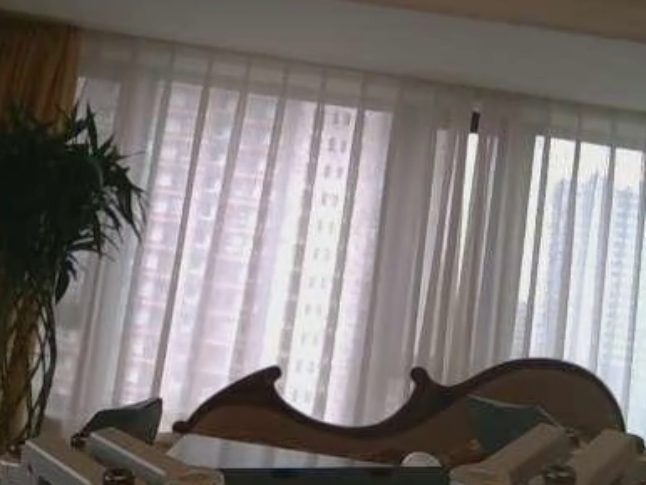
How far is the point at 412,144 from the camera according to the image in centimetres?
325.6

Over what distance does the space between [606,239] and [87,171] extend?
243.1 cm

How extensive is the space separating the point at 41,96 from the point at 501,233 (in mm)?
2279

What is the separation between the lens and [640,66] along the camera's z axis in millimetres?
2620

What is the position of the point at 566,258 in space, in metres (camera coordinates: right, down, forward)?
(1.172, 0.078, 3.255)

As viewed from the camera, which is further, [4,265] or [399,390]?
[399,390]

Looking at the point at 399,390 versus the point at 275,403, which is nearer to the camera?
the point at 275,403

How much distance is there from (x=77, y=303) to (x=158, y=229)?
0.520 metres

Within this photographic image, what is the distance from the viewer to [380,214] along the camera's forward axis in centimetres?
320.2

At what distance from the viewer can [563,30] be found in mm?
2416

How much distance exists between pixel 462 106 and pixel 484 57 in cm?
56.3

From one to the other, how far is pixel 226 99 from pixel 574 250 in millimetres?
1842

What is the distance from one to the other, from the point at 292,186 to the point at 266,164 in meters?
0.161

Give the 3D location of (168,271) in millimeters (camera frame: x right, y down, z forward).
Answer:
(-737, 139, 3098)

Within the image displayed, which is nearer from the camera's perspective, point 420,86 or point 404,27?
point 404,27

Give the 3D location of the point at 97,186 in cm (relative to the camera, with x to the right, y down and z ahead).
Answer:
(-75.3, -18.8, 216.7)

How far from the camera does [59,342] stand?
9.845 ft

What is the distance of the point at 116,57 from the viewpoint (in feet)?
10.543

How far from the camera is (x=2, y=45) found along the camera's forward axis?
9.887 feet

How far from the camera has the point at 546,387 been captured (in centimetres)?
250.3

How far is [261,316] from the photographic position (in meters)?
3.098
